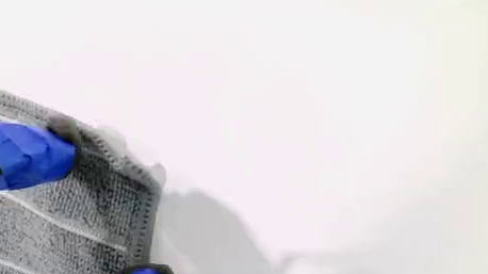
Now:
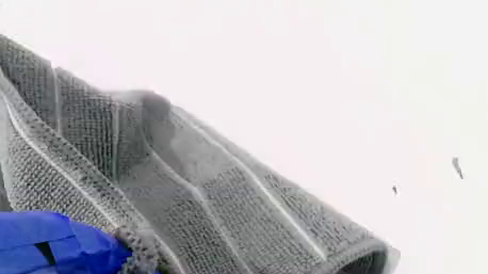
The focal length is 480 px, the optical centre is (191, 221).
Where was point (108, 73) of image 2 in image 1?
out of view
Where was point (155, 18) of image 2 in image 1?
out of view
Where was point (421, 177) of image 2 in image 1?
out of view
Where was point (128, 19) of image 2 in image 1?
out of view
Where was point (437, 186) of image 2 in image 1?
out of view
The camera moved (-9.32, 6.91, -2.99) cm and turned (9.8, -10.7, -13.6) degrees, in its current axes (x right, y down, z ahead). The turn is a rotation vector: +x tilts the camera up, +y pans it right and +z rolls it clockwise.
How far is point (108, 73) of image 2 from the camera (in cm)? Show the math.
In image 1: out of view, so can't triangulate
Depth ≈ 30.7 cm
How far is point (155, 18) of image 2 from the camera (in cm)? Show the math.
In image 1: out of view, so can't triangulate
Depth ≈ 28.3 cm
